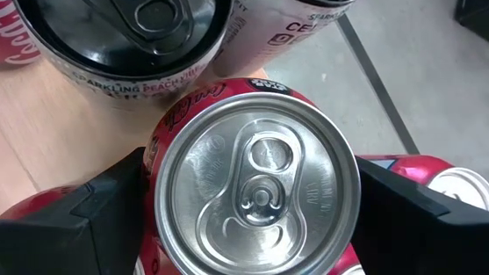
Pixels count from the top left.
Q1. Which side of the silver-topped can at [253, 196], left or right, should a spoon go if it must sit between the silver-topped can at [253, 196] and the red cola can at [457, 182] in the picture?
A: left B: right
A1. B: right

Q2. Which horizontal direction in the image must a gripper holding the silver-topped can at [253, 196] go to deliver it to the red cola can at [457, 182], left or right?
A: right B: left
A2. A: right

